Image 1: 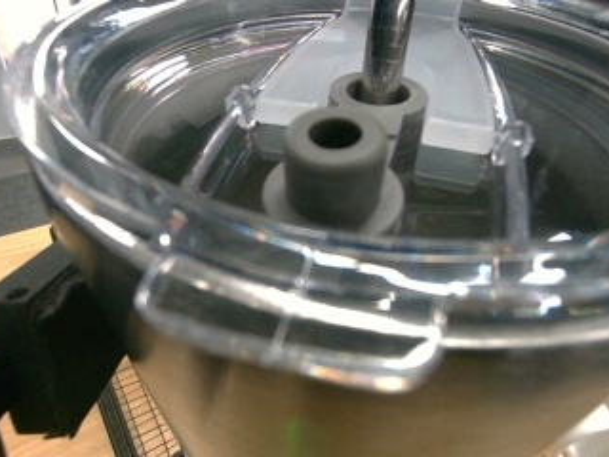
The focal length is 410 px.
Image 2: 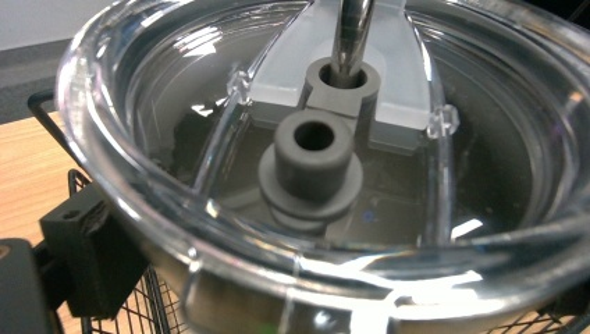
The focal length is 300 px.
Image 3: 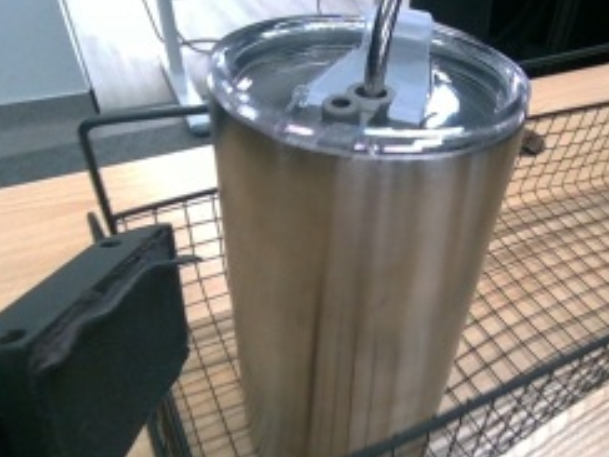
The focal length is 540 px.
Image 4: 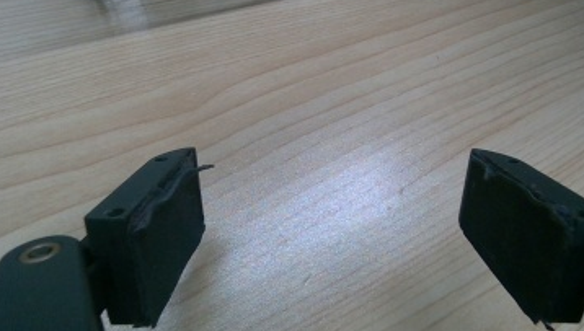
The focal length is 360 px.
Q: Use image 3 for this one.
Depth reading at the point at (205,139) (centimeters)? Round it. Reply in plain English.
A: I'd estimate 166 cm.
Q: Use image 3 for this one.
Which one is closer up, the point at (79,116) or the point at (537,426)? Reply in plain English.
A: The point at (537,426) is the nearer one.
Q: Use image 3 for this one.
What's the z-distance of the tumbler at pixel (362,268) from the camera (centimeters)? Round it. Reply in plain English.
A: Around 14 cm.
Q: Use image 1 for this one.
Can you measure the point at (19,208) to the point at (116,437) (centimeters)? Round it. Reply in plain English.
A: About 137 cm apart.
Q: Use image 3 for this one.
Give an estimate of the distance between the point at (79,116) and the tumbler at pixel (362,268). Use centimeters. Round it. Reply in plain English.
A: It comes to 175 cm.
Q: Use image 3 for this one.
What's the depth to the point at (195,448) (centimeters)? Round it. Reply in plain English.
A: Close to 24 cm.
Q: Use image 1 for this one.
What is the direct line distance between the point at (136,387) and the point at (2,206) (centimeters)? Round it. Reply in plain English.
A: That's roughly 138 cm.
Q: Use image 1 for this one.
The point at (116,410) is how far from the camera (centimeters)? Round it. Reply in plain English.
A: It's roughly 28 cm from the lens.
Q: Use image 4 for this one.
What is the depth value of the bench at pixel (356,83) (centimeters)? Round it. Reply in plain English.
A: 16 cm or so.
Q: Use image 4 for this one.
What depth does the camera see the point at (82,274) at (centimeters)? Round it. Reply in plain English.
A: I'd say 6 cm.
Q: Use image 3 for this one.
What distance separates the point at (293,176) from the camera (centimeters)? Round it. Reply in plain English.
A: Around 13 cm.
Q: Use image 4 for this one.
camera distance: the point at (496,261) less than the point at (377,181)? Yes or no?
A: Yes
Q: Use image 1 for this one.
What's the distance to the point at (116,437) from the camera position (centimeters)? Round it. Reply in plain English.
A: 27 cm or so.
